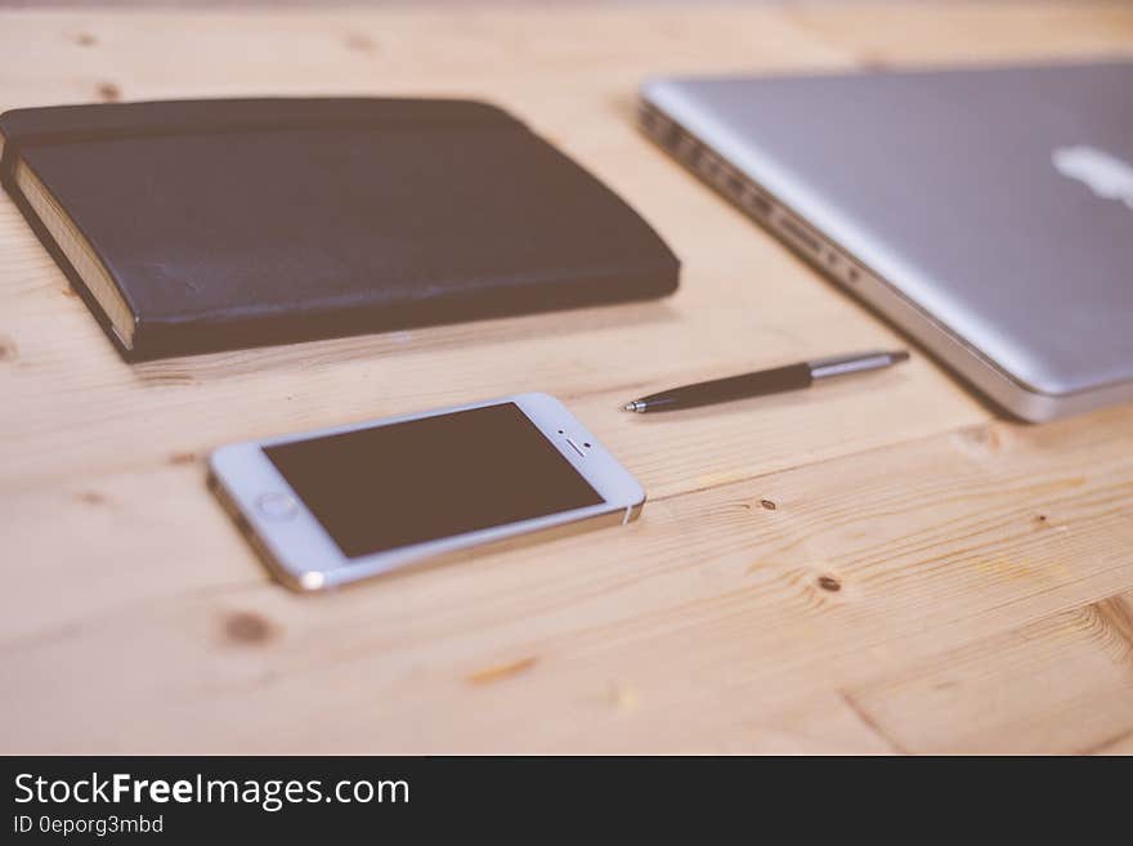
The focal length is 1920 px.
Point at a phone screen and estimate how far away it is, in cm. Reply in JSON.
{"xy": [431, 478], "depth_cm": 63.0}
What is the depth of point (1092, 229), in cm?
83.2
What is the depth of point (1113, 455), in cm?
76.8
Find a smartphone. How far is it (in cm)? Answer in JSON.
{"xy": [417, 487], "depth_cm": 62.4}
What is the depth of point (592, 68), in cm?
98.1
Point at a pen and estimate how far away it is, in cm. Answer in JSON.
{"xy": [765, 381], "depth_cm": 73.5}
